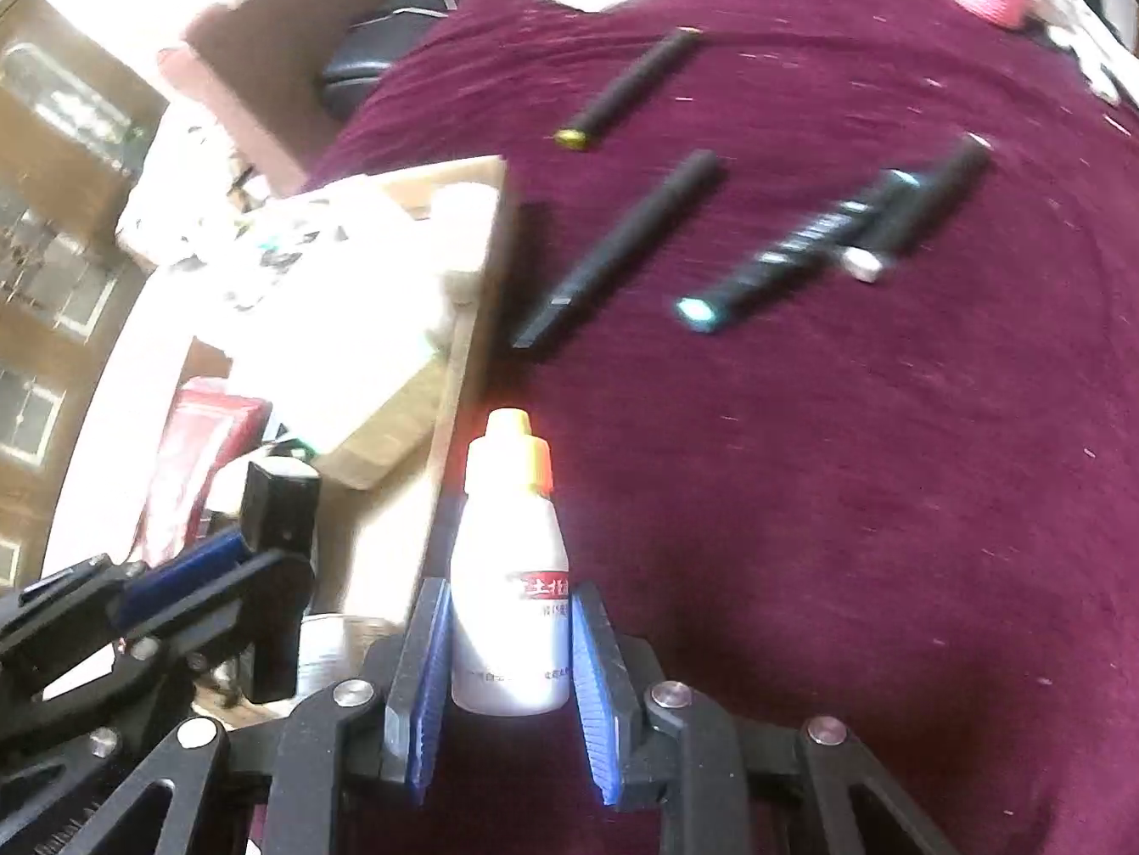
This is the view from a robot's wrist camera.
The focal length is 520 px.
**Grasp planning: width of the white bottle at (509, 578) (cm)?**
2.5 cm

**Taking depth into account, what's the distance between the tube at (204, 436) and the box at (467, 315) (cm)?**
16.4 cm

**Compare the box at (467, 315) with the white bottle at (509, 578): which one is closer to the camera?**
the white bottle

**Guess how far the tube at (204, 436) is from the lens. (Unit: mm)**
258 mm

